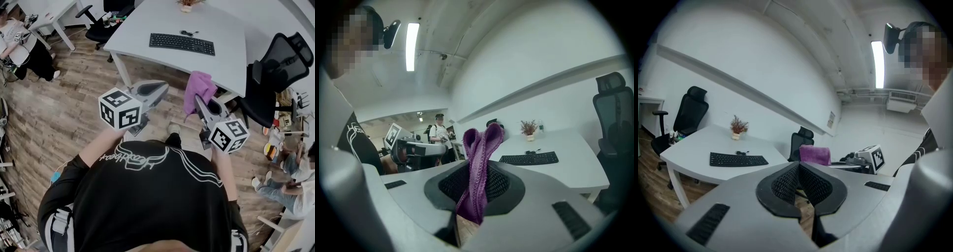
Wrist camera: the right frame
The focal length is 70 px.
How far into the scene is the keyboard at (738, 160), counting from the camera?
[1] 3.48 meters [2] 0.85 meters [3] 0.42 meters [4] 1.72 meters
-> 3
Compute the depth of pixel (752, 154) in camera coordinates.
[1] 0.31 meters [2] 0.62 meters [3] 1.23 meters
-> 2
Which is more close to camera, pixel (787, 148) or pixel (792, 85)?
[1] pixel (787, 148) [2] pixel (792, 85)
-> 2
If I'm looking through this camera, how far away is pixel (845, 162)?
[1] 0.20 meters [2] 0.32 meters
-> 1
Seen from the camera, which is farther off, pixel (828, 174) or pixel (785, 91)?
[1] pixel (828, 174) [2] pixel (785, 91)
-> 2
